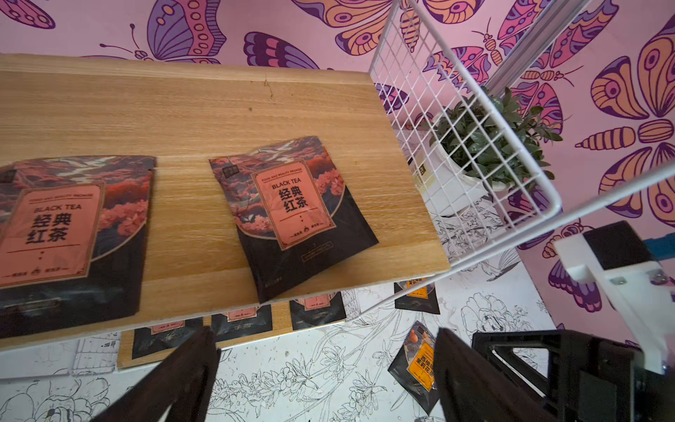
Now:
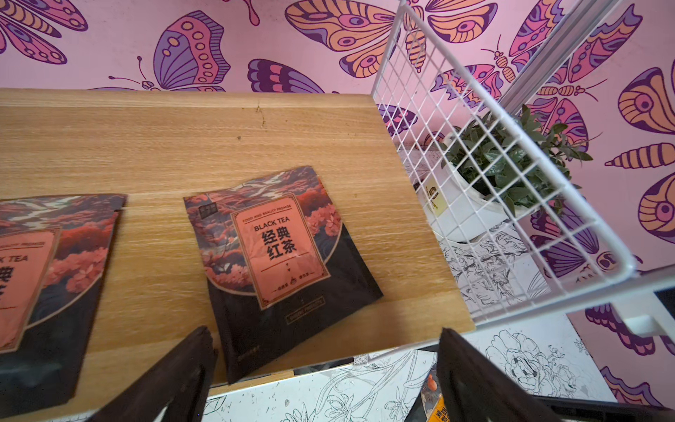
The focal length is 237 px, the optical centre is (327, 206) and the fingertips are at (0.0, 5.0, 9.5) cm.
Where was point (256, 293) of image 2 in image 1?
[277, 238]
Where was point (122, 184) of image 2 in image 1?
[150, 147]
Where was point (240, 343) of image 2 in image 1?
[266, 275]
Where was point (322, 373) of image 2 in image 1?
[318, 329]
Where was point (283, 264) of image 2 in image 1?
[298, 216]
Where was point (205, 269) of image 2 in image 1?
[233, 218]
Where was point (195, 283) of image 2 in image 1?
[225, 230]
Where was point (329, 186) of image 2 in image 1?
[333, 154]
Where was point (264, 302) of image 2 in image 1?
[283, 244]
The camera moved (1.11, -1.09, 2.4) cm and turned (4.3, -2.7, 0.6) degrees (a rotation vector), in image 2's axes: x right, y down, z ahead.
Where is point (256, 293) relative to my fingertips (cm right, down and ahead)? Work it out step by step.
Same point in image 1: (277, 238)
Lens distortion: small
With the camera's turn undone = (277, 238) rotated by (-4.3, 2.7, -0.6) degrees = (288, 256)
Parallax in y = 256 - 293 = -37 px
Pixels from centre = 256 - 206 = 50 px
Depth = (focal length * move down - pixels from centre * move ahead) / parallax = (237 * (-1.09) - 50 * 2.4) / (-37) = (-258.33 - 120) / (-37) = -378.33 / (-37) = 10.2 cm
Right of the camera ~ -3.0 cm
Down from the camera ~ 3.5 cm
From the fingertips = (right, down, depth) - fingertips = (-3.0, 3.5, 10.2) - (0.0, 5.0, 9.5) = (-3.0, -1.5, 0.7) cm
Would the fingertips close on that exact spot? maybe
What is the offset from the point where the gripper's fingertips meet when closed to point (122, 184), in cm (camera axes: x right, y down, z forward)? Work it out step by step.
Same point in image 1: (150, 147)
Lens distortion: small
With the camera's turn undone = (150, 147) rotated by (-4.3, 2.7, -0.6) degrees = (169, 169)
Parallax in x = 169 - 122 = 47 px
Pixels from centre = 169 - 327 = -158 px
Depth = (focal length * move right - pixels from centre * move ahead) / parallax = (237 * 1.11 - (-158) * 2.4) / 47 = (263.07 - (-379.2)) / 47 = 642.27 / 47 = 13.7 cm
Right of the camera = (x - centre x) * depth / focal length = (122 - 327) * 13.7 / 237 = -11.9 cm
Down from the camera = (y - centre y) * depth / focal length = (184 - 206) * 13.7 / 237 = -1.3 cm
From the fingertips = (right, down, depth) - fingertips = (-11.9, -1.3, 13.7) - (0.0, 5.0, 9.5) = (-11.9, -6.3, 4.2) cm
Would the fingertips close on that exact spot? no
